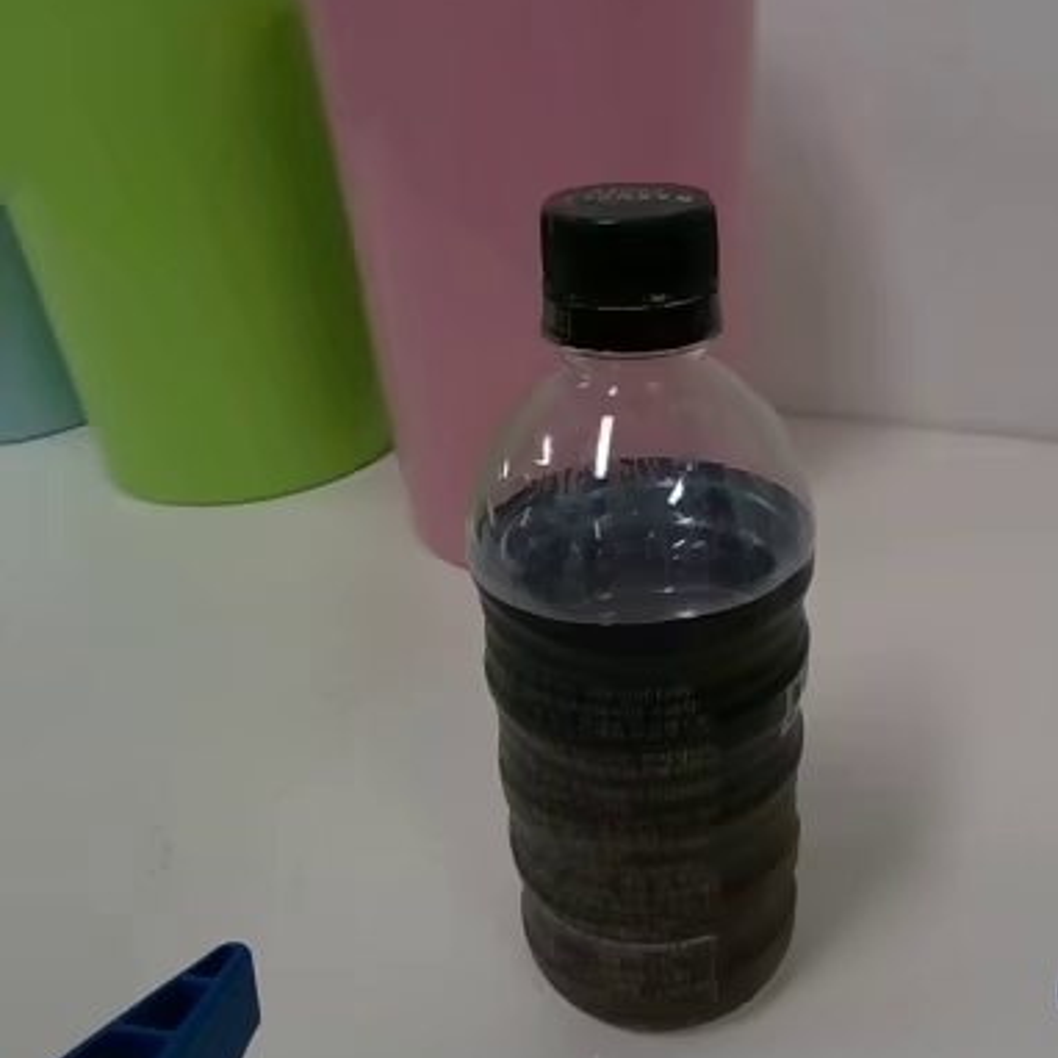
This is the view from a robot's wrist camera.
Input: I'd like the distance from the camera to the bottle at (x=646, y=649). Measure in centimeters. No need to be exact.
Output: Estimated at 20cm.
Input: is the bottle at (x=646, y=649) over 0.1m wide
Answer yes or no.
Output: No.
